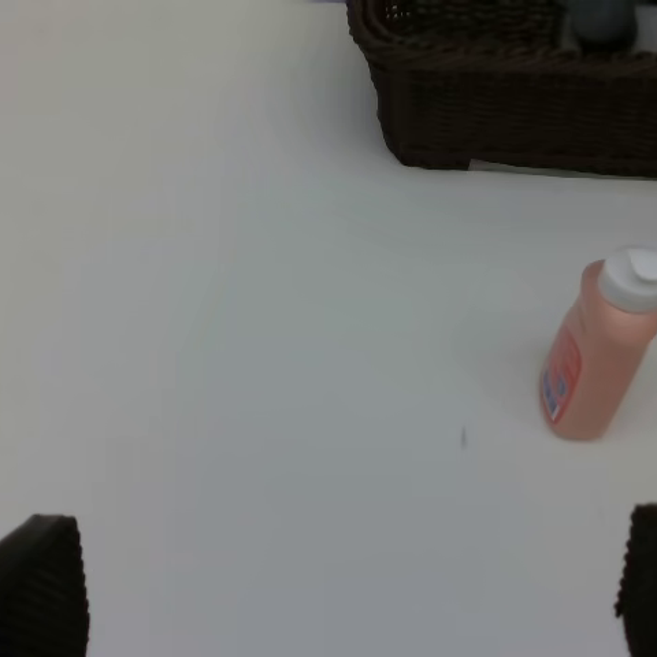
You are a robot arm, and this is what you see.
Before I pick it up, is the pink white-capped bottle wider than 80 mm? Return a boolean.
false
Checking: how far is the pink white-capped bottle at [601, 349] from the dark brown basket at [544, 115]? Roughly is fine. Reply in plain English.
Just about 185 mm.
